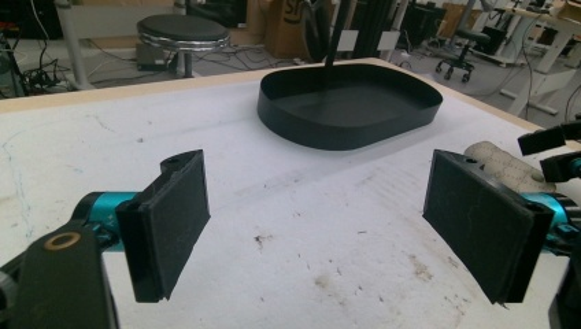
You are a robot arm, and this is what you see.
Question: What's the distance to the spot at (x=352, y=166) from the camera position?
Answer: approximately 30.4 cm

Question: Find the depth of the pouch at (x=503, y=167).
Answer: approximately 29.4 cm

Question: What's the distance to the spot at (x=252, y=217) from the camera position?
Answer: approximately 22.5 cm

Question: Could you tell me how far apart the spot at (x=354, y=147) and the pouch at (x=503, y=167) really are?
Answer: approximately 14.8 cm

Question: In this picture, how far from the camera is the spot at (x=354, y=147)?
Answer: approximately 32.7 cm

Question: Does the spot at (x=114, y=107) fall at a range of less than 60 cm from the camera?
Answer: yes

